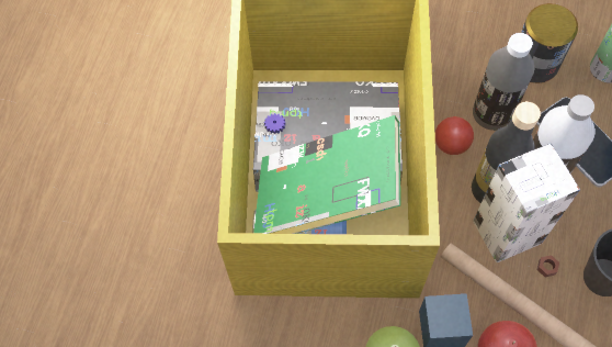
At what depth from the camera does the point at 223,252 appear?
3.334 feet

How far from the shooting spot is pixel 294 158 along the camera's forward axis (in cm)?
113.2

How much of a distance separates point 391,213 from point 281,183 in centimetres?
20.0

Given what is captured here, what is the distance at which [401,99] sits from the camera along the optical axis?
130.9 centimetres

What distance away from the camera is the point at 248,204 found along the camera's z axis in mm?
1240

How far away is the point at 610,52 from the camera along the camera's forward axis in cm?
125.2

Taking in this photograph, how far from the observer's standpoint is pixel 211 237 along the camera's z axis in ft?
4.011

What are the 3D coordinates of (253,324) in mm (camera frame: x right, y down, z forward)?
(-73, 211, 1168)

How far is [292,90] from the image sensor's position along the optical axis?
4.106 ft

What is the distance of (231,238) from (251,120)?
0.350m

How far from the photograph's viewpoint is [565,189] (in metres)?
1.035

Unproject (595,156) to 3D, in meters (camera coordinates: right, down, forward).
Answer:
(0.425, -0.025, 1.258)

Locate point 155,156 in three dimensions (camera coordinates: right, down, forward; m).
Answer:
(-0.231, -0.026, 1.279)

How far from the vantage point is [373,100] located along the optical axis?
4.063ft
